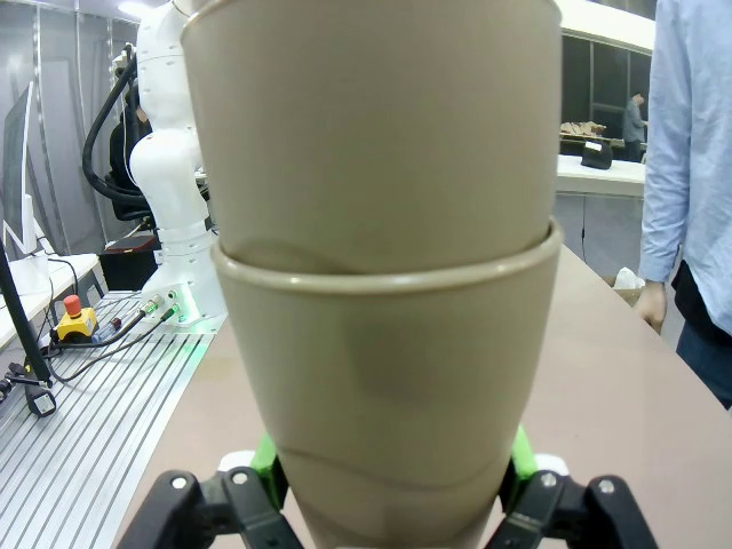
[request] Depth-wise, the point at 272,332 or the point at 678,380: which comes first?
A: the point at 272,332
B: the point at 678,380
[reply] A
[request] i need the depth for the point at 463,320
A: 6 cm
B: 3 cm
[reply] A
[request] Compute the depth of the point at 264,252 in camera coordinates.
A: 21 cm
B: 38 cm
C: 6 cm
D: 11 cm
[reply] C
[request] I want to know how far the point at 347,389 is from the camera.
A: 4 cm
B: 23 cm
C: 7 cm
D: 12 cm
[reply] C
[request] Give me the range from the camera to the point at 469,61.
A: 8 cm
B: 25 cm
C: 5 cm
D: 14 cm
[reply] C
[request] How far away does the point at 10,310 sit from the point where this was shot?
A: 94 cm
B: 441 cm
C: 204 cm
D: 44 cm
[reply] D
